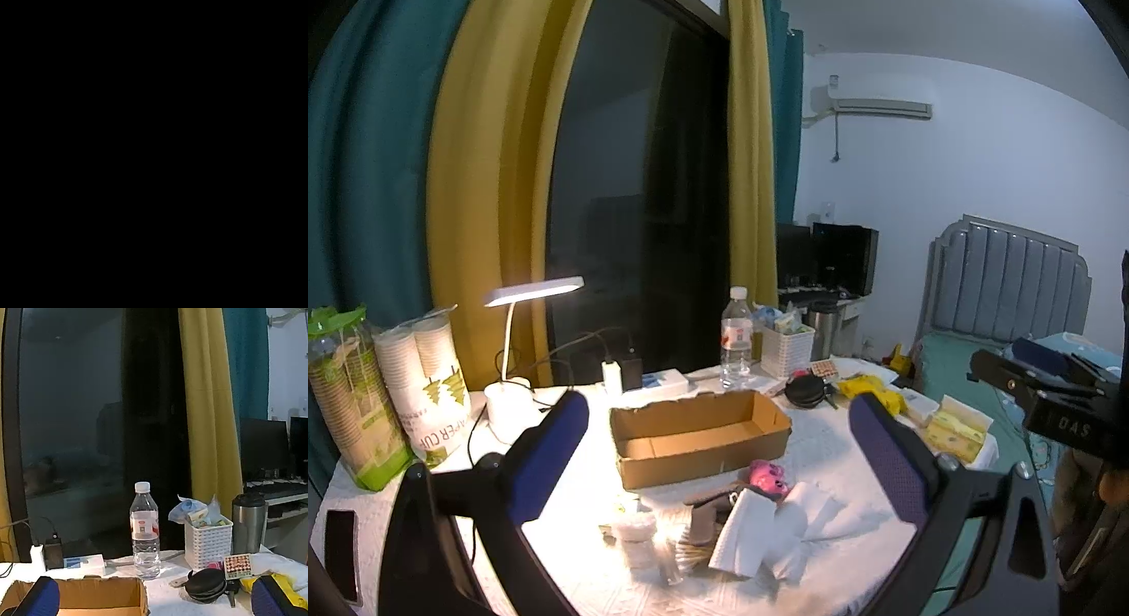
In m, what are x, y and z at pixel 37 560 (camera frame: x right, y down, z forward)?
(-0.275, 0.223, 0.592)

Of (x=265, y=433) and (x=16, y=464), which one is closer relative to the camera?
(x=16, y=464)

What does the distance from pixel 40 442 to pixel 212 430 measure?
703mm

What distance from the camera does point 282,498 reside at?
1353 millimetres

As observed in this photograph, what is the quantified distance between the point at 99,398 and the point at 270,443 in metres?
1.159

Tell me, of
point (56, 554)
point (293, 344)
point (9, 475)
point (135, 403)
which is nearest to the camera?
point (56, 554)

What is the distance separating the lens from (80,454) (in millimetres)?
1114

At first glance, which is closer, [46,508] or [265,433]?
[46,508]

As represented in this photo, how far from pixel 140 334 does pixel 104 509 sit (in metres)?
0.826

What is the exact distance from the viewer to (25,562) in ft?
2.993

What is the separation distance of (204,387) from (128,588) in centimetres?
90.6

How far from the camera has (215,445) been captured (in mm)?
1226

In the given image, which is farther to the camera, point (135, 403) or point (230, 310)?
point (230, 310)

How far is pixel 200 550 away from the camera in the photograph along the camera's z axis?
0.633m

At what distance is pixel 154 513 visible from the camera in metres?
0.608

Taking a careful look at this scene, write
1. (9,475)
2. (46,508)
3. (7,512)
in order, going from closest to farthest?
(7,512) → (9,475) → (46,508)

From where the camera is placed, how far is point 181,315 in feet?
3.756

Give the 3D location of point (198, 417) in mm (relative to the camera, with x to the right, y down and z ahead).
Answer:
(187, -189, 1175)

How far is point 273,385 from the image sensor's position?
83.61 inches

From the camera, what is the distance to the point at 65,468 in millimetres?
1081

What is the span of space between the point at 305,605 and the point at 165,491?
989mm

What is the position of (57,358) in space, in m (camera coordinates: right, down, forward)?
(-0.374, -0.419, 1.019)

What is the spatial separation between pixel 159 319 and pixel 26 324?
25.66 inches
